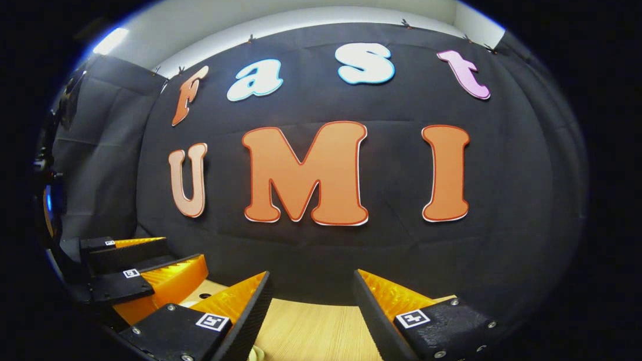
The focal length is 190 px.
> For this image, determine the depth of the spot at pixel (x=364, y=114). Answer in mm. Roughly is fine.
456 mm
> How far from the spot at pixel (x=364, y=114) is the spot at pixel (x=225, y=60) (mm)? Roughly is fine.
688 mm
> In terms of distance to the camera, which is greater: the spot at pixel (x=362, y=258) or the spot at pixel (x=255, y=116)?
the spot at pixel (x=255, y=116)
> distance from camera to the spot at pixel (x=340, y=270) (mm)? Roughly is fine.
465 mm
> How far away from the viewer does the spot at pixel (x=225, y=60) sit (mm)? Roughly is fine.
592 mm
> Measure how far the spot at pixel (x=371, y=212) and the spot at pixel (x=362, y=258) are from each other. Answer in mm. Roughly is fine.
148 mm
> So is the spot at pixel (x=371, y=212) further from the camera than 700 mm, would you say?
no
